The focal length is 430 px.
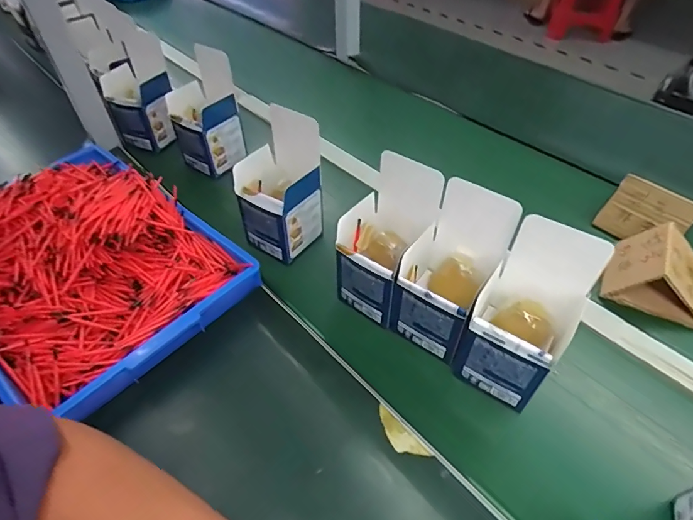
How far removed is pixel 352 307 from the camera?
544 millimetres

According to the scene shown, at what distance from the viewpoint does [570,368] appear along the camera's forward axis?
50.0cm

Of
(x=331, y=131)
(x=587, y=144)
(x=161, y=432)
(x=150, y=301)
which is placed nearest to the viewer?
(x=161, y=432)

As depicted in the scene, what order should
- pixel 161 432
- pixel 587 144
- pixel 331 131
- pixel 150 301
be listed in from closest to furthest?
pixel 161 432
pixel 150 301
pixel 587 144
pixel 331 131

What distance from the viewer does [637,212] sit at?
0.61 meters

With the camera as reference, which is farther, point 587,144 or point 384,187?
point 587,144

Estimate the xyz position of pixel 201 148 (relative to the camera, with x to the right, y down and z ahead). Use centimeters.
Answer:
(-24.9, -19.2, 73.9)

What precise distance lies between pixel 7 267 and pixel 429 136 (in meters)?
1.03

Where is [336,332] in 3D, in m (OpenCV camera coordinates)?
(-0.013, 0.094, 0.553)

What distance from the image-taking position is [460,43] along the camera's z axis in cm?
108.0

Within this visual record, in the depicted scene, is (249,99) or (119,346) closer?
(119,346)

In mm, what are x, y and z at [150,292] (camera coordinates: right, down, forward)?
(-238, 40, 521)

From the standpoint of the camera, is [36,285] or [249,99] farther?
[249,99]

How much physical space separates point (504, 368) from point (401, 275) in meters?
0.14

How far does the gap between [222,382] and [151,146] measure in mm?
500

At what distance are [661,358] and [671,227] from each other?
16.9 centimetres

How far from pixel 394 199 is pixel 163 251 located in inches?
11.90

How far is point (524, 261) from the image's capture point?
1.492 feet

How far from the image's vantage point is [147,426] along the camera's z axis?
1.505 feet

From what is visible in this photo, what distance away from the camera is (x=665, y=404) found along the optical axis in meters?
0.59

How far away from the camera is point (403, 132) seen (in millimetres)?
1254

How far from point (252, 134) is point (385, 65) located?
0.48 meters

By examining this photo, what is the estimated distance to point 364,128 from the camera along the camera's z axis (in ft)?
4.24
